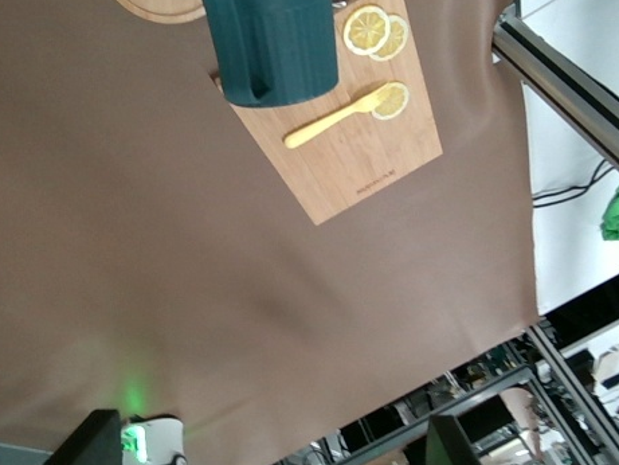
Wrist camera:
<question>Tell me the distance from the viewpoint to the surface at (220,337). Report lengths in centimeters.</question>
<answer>104.2 centimeters.</answer>
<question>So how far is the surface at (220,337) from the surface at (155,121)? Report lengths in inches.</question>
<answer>21.2 inches.</answer>
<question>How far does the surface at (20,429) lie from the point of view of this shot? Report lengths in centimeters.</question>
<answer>101.8 centimeters.</answer>
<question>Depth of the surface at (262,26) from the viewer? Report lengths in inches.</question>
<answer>11.3 inches.</answer>
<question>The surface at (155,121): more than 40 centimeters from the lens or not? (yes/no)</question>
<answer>Yes.</answer>
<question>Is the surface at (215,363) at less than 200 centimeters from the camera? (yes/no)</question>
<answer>Yes.</answer>
